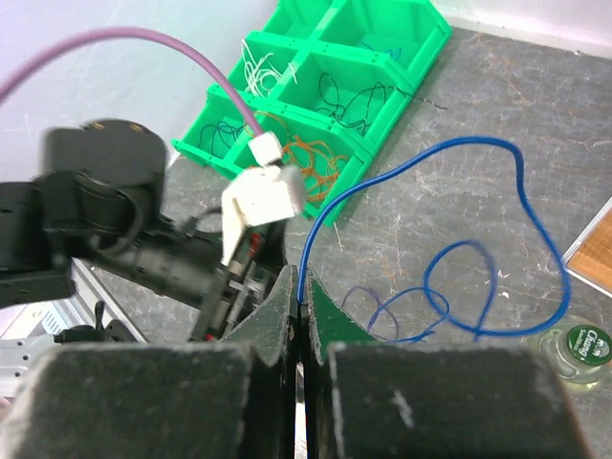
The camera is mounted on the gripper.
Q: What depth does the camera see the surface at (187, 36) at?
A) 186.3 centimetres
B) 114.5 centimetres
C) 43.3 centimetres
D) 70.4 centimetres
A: D)
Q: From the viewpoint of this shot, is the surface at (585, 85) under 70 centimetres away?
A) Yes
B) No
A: A)
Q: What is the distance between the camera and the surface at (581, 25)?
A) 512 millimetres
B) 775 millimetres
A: A)
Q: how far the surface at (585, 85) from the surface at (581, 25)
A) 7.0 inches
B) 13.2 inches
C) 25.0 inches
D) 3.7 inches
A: D)
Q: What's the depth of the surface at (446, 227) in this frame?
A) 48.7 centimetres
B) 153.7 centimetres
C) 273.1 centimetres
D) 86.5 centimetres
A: A)
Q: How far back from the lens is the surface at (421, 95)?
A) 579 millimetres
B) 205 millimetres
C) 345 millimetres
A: A)
